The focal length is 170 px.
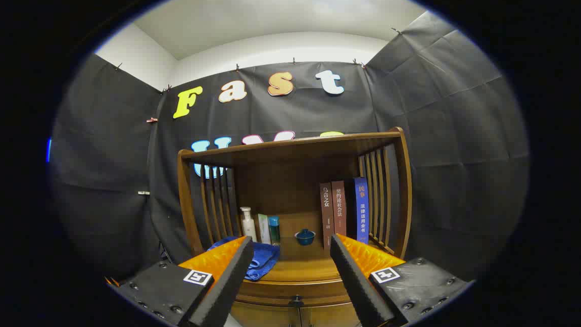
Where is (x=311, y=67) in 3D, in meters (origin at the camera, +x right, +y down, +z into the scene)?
(0.185, -0.991, 1.240)

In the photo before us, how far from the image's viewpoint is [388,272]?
0.058 metres

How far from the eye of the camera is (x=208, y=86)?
118.3cm

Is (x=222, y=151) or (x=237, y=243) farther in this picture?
(x=222, y=151)

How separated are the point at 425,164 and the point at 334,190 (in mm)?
655

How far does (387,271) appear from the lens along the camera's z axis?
0.194 ft

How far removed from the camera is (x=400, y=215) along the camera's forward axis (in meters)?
0.305

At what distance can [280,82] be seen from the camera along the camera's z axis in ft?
3.944

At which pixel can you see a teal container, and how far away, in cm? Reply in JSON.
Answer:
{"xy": [273, 229], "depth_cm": 54.1}

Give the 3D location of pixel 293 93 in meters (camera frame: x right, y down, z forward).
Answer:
(0.021, -0.626, 1.178)

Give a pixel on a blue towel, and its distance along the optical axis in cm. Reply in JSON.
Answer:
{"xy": [262, 260], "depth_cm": 35.3}

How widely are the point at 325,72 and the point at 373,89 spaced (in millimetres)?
453

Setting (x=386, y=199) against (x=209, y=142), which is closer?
(x=386, y=199)

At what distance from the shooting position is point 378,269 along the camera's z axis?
0.069 m

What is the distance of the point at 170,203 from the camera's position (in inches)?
38.23

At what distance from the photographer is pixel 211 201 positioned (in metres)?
0.475

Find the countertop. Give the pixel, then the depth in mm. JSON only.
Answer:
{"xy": [301, 269], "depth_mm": 367}

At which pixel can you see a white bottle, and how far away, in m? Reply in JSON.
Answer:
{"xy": [248, 224], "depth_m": 0.551}

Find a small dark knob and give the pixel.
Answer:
[296,301]

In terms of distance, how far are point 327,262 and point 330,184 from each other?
0.277 meters

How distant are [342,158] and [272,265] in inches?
20.46

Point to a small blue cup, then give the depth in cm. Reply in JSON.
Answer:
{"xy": [305, 236], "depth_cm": 52.5}

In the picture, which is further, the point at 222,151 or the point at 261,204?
the point at 261,204
